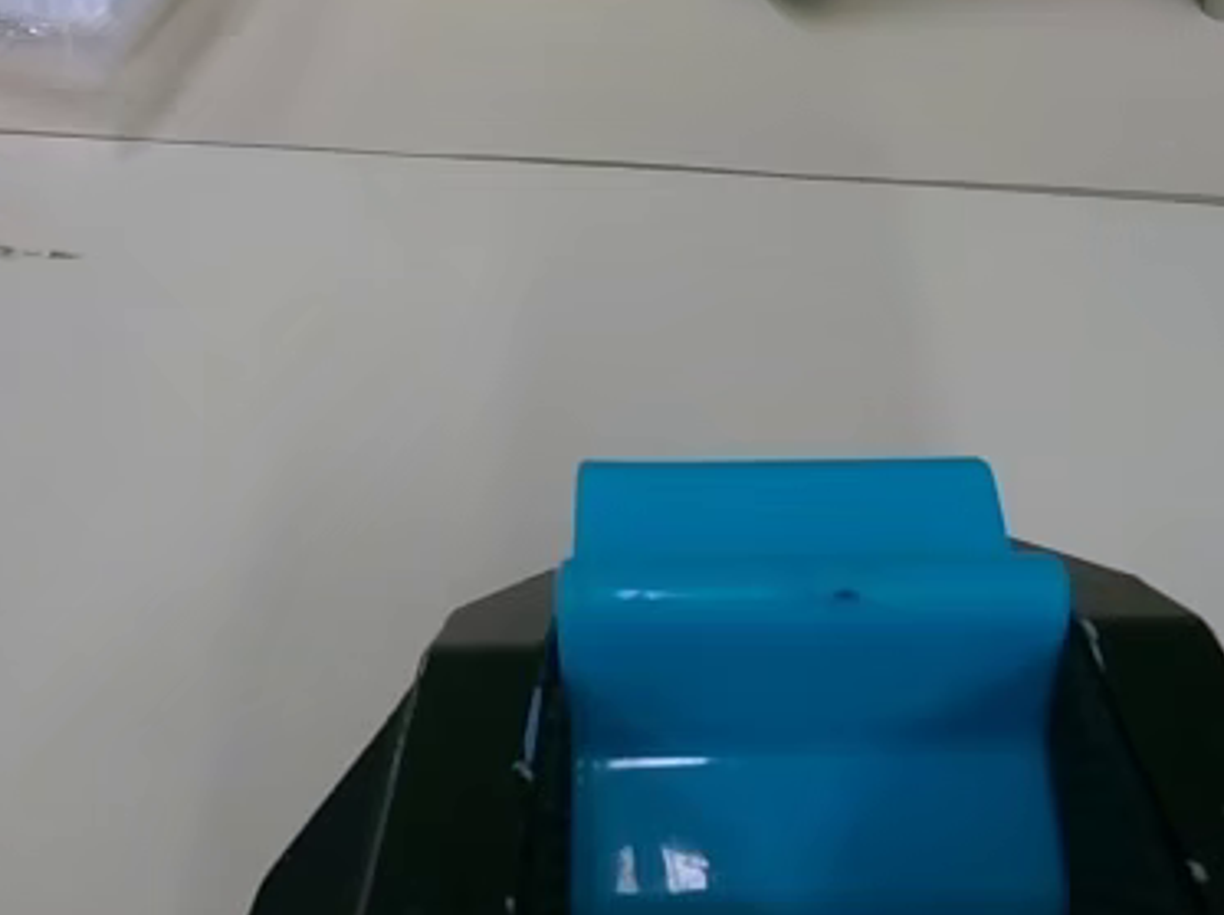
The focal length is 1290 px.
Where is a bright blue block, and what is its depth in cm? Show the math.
Pixel: (812, 742)
Endpoints: (570, 707), (1052, 701)
Size in the image = sqrt((1052 - 570)^2 + (707 - 701)^2) = 482 px
Physical size ≈ 2.9 cm
Depth = focal length * physical size / size in the image = 1290 * 2.9 / 482 = 7.8 cm
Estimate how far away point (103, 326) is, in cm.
16.3
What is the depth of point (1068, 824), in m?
0.074
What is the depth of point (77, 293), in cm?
16.6
